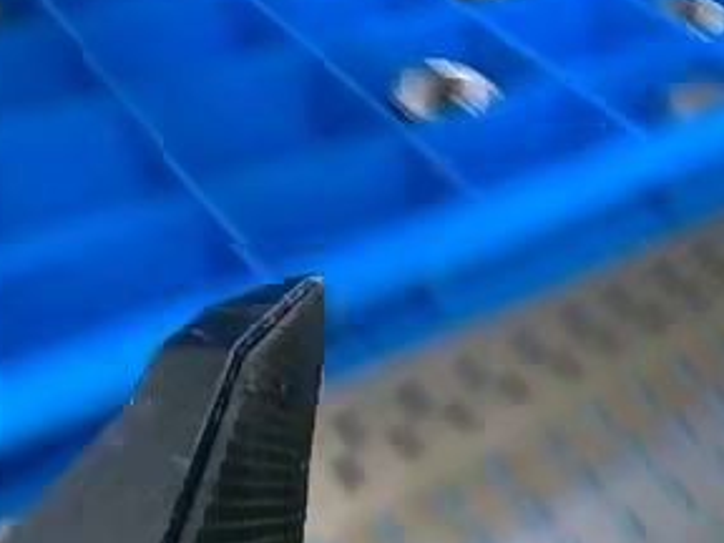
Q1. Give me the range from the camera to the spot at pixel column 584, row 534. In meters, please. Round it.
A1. ~0.21 m

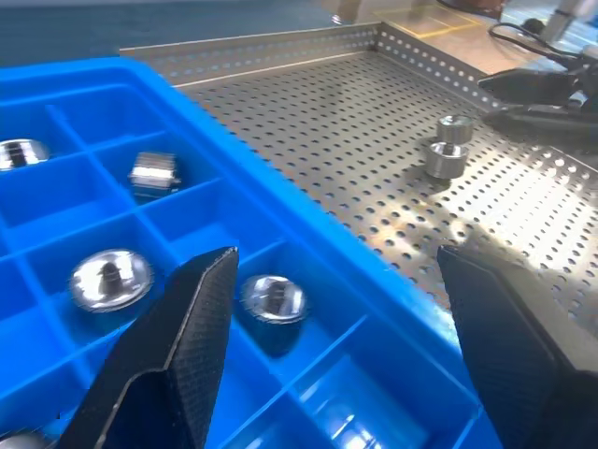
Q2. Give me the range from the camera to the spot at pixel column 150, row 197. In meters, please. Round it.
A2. ~0.22 m

